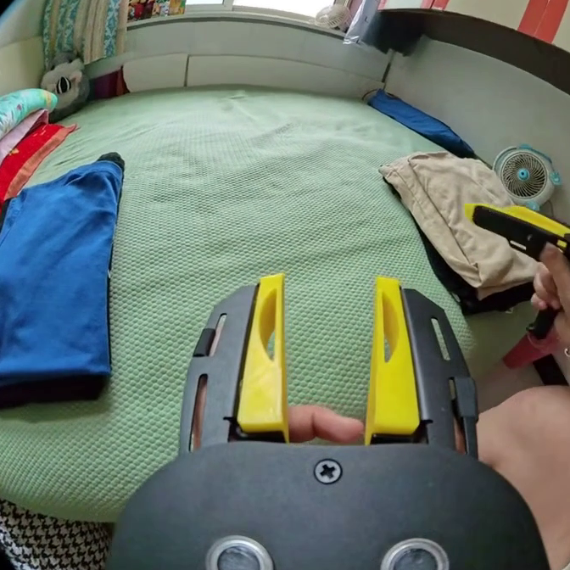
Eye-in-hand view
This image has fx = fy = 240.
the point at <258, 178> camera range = 43.1cm
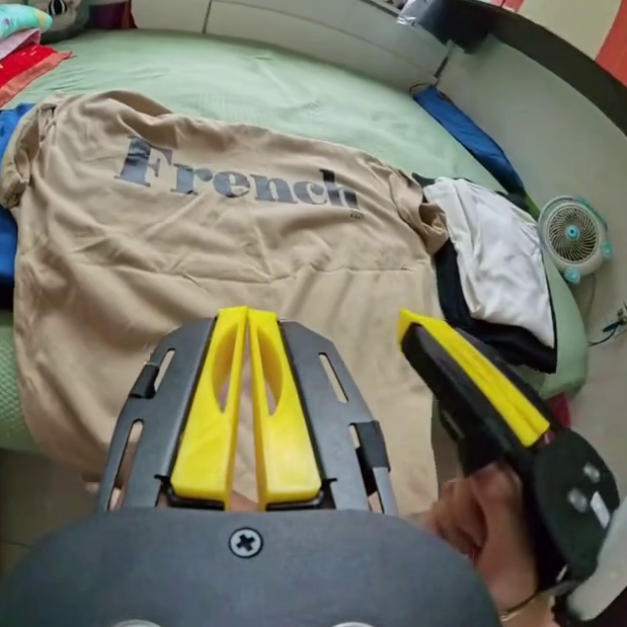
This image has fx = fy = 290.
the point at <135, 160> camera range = 28.5cm
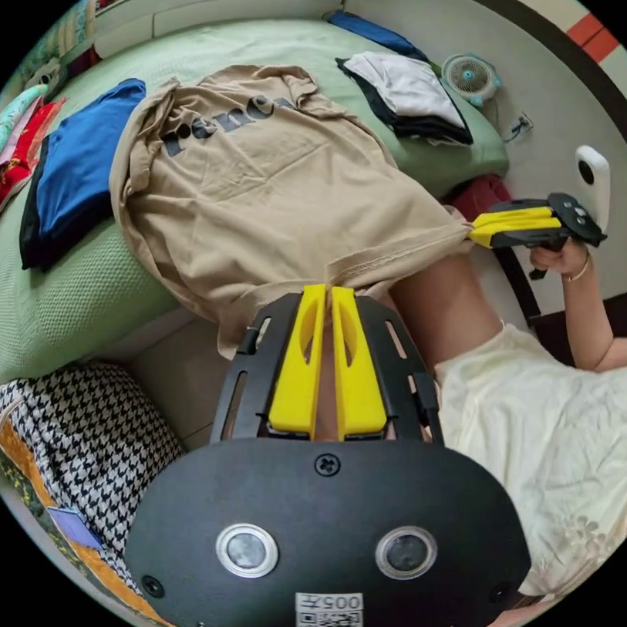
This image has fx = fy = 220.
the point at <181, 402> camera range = 58.3cm
